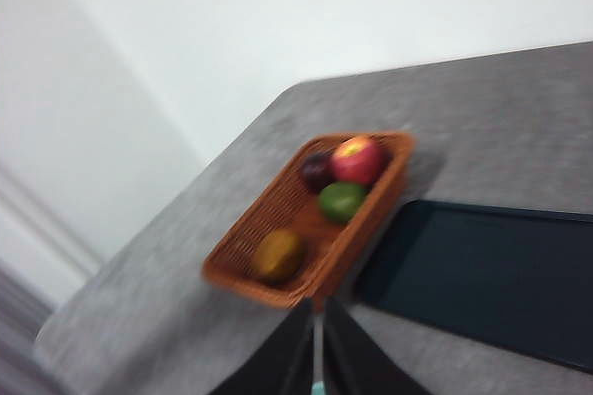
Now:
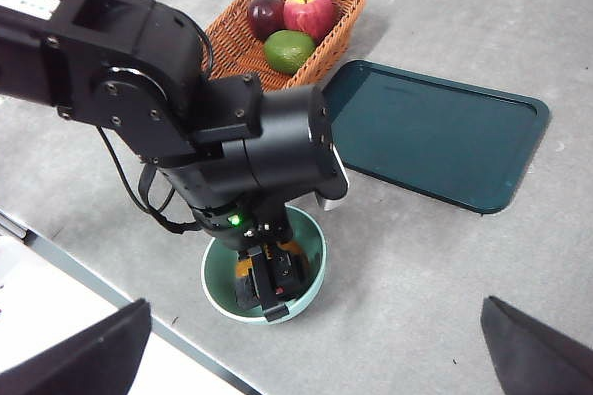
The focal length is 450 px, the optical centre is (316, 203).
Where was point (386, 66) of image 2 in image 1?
[449, 203]
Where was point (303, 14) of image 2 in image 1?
[352, 165]
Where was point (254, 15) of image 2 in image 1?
[306, 173]
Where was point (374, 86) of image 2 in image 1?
[438, 226]
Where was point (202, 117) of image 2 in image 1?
moved
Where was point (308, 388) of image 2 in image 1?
out of view
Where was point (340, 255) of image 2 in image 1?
out of view
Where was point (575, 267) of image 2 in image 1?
out of view
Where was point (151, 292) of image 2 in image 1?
out of view
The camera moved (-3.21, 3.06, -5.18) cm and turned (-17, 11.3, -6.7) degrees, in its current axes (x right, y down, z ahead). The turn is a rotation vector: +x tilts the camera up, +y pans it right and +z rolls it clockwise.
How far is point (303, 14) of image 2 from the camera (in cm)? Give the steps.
Same point in image 1: (352, 165)
Lens distortion: small
Without the rotation = (352, 165) rotated by (17, -11.3, 6.7) degrees = (275, 22)
Shift in x = 275 − 303 = -28 px
Pixels from centre = 275 − 316 = -41 px
Depth = (focal length × move right − pixels from centre × move ahead) / shift = (450 × (-3.21) − (-41) × (-5.18)) / (-28) = (-1444.5 − 212.38) / (-28) = -1656.88 / (-28) = 59.2 cm
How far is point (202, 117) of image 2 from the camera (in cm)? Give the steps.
Same point in image 1: it moved, so can't triangulate
Estimated depth ≈ 25.8 cm
